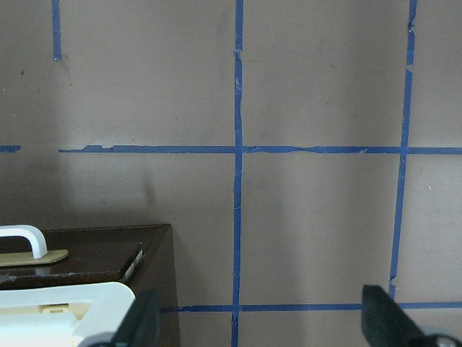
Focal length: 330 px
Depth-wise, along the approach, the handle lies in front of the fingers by 20cm.
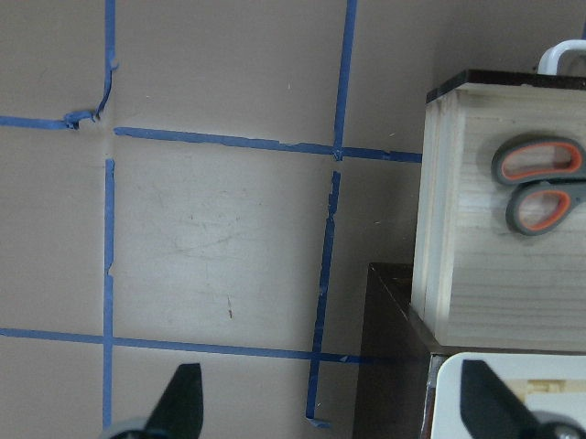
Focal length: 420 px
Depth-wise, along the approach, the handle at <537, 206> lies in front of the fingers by 19cm.
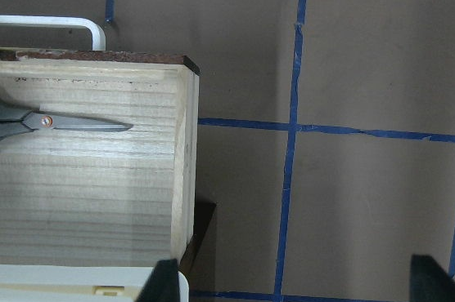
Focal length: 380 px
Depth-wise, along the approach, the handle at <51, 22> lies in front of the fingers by 20cm.
